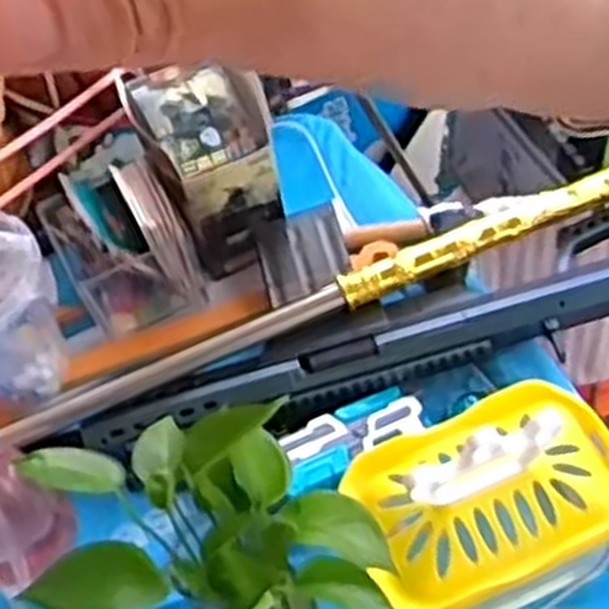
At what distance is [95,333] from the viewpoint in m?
0.88

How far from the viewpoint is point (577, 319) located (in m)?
0.81

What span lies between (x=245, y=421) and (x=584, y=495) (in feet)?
0.72

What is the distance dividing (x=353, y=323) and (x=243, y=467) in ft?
0.72

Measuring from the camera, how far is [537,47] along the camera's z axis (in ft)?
0.71

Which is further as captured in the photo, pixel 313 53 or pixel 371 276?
pixel 371 276

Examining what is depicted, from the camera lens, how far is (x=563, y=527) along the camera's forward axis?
0.64 m

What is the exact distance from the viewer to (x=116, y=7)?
18.5 centimetres

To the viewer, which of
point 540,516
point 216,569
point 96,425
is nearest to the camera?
point 216,569

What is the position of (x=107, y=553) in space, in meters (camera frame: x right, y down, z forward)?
(-0.109, 0.139, 0.583)

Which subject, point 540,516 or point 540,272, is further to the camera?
point 540,272

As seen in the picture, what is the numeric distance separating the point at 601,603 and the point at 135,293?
45.8 centimetres

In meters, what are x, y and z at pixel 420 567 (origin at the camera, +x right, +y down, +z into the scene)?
(0.072, 0.163, 0.635)

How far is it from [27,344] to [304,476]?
10.04 inches

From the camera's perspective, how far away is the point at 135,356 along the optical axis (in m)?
0.87

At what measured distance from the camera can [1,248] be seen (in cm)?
79.0

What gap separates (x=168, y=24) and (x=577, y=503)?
0.53 meters

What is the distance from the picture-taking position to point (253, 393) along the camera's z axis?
80.4 centimetres

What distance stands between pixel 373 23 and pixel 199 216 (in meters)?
0.68

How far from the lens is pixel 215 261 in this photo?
90.7cm

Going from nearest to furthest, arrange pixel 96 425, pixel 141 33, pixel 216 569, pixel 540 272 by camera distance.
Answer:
pixel 141 33 < pixel 216 569 < pixel 96 425 < pixel 540 272

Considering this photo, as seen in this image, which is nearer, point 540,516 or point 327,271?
point 540,516

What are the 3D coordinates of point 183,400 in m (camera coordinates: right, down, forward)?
(-0.092, 0.074, 0.808)
